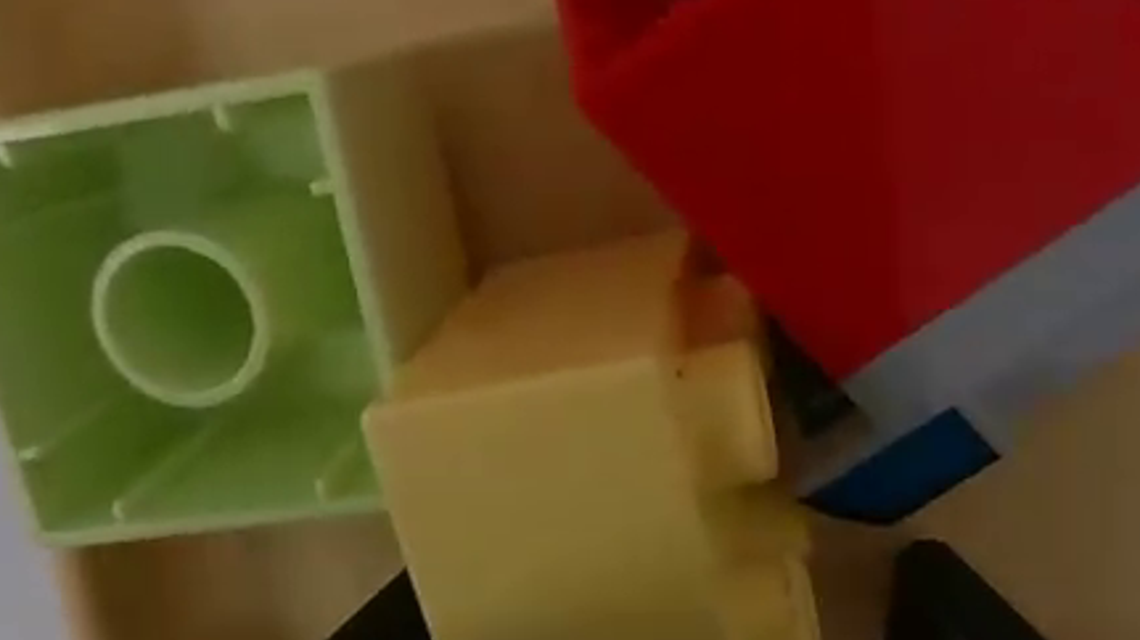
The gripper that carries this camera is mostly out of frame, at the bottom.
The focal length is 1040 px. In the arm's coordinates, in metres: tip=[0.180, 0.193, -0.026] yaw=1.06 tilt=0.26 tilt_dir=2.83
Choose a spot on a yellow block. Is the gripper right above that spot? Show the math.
Yellow block: at (572, 569)
Spot straight below the gripper: (681, 609)
Gap right in the picture ≈ -0.006 m
Gap up in the picture ≈ 0.019 m
Picture right, in the arm's axes = (cos(yaw), sin(yaw)) = (cos(1.06), sin(1.06)) = (0.489, 0.872)
Picture up, in the arm's axes = (-sin(yaw), cos(yaw)) = (-0.872, 0.489)
Move = gap right · picture right + gap up · picture up = -0.006 · (0.489, 0.872) + 0.019 · (-0.872, 0.489) = (-0.020, 0.004) m
Target = tip + move = (0.180, 0.193) + (-0.020, 0.004) = (0.160, 0.197) m
Length of the move = √((-0.020)² + 0.004²) = 0.02040 m
Lined up (within 0.02 m)? 0.02040 ≥ 0.02, so no
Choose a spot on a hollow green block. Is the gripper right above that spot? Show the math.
Hollow green block: at (181, 321)
Spot straight below the gripper: (681, 609)
Gap right in the picture ≈ -0.039 m
Gap up in the picture ≈ 0.031 m
Picture right, in the arm's axes = (cos(yaw), sin(yaw)) = (cos(1.06), sin(1.06)) = (0.489, 0.872)
Picture up, in the arm's axes = (-sin(yaw), cos(yaw)) = (-0.872, 0.489)
Move = gap right · picture right + gap up · picture up = -0.039 · (0.489, 0.872) + 0.031 · (-0.872, 0.489) = (-0.046, -0.019) m
Target = tip + move = (0.180, 0.193) + (-0.046, -0.019) = (0.134, 0.174) m
Length of the move = √((-0.046)² + (-0.019)²) = 0.050 m
Lined up (within 0.02 m)? 0.050 ≥ 0.02, so no
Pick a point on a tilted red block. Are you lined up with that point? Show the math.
Tilted red block: at (945, 38)
Spot straight below the gripper: (681, 609)
Gap right in the picture ≈ 0.017 m
Gap up in the picture ≈ 0.052 m
Picture right, in the arm's axes = (cos(yaw), sin(yaw)) = (cos(1.06), sin(1.06)) = (0.489, 0.872)
Picture up, in the arm's axes = (-sin(yaw), cos(yaw)) = (-0.872, 0.489)
Move = gap right · picture right + gap up · picture up = 0.017 · (0.489, 0.872) + 0.052 · (-0.872, 0.489) = (-0.037, 0.040) m
Target = tip + move = (0.180, 0.193) + (-0.037, 0.040) = (0.143, 0.233) m
Length of the move = √((-0.037)² + 0.040²) = 0.054 m
Lined up (within 0.02 m)? 0.054 ≥ 0.02, so no
